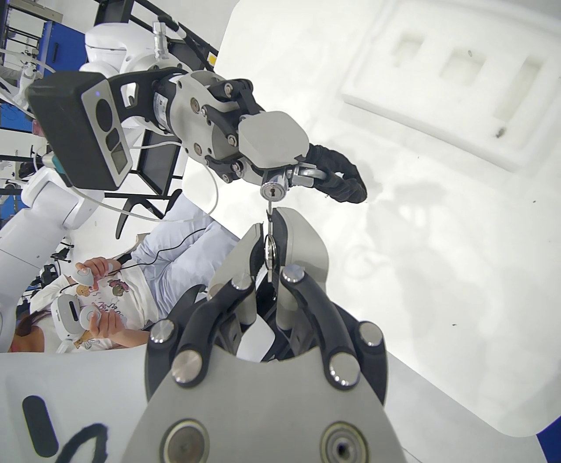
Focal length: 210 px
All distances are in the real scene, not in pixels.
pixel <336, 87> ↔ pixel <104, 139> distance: 44.9 cm.
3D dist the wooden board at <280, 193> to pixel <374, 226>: Not found.
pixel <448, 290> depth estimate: 34.1 cm.
